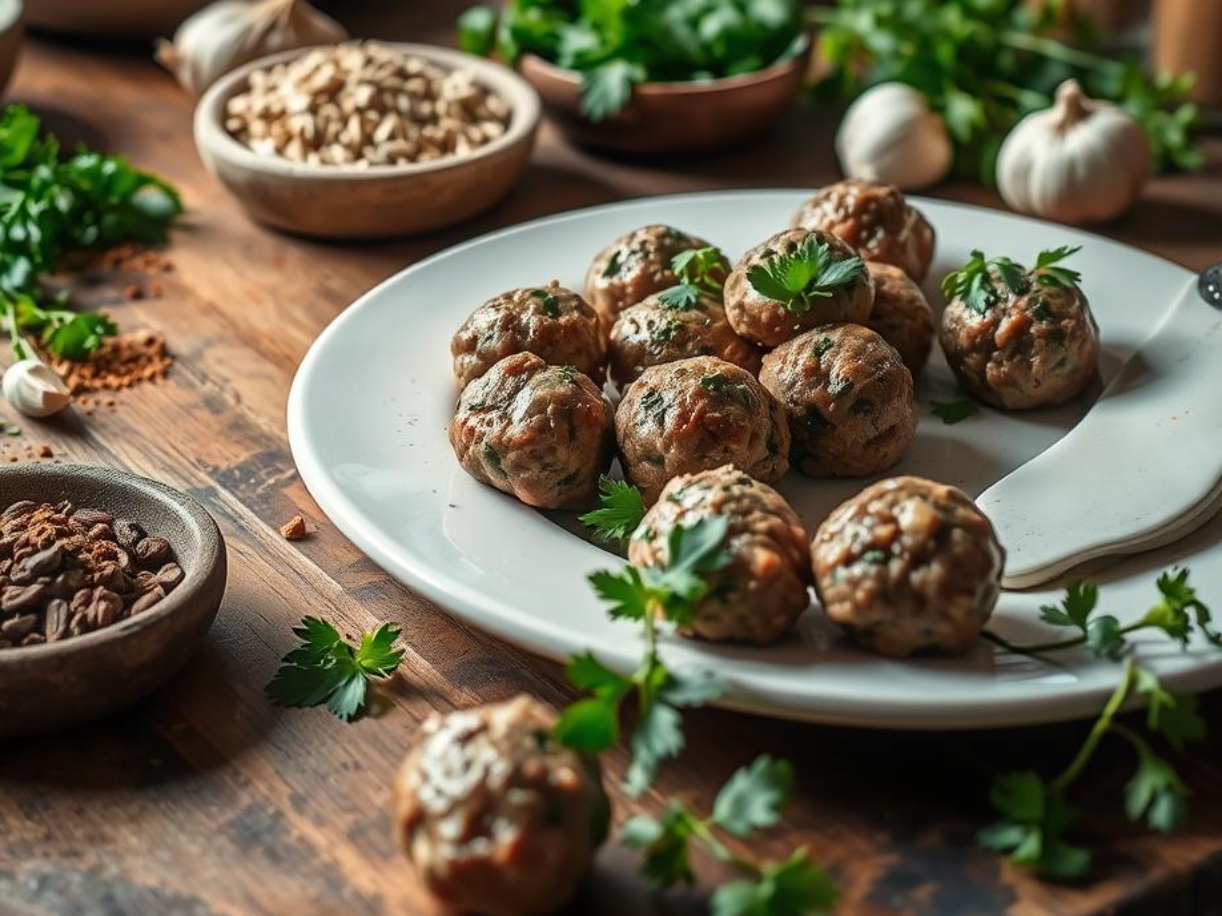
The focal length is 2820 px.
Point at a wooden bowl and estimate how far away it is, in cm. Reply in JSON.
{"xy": [369, 187], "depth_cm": 93.1}
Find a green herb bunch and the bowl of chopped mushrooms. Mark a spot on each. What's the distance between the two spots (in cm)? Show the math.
Green herb bunch: pixel (987, 56), depth ~ 102.9 cm
Bowl of chopped mushrooms: pixel (366, 137), depth ~ 94.9 cm
Gap across the image ~ 22.5 cm
Depth gap = 102.9 - 94.9 = 8.0 cm
Straight-line distance = sqrt(gap across the image**2 + depth gap**2) = sqrt(22.5**2 + 8.0**2) = 23.9 cm
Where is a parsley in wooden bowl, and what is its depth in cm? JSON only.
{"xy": [650, 44], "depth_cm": 100.8}
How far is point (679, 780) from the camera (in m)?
0.718
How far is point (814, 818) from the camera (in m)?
0.707
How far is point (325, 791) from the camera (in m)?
0.720
